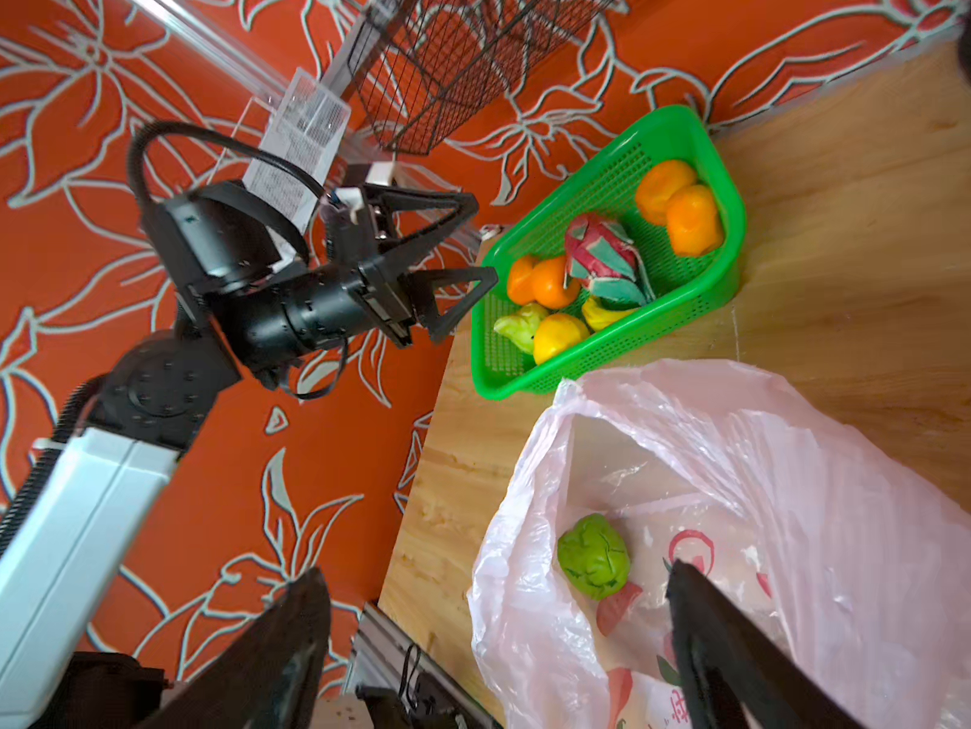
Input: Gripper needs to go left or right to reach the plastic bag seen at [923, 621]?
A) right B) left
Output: A)
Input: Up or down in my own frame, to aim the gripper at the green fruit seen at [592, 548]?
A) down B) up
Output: A)
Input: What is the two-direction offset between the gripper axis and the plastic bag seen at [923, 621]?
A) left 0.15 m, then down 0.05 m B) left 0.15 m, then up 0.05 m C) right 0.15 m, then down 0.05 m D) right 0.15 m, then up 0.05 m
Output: C)
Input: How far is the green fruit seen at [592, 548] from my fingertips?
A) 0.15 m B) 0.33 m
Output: B)
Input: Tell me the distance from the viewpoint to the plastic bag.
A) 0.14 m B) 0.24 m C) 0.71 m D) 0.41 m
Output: A)
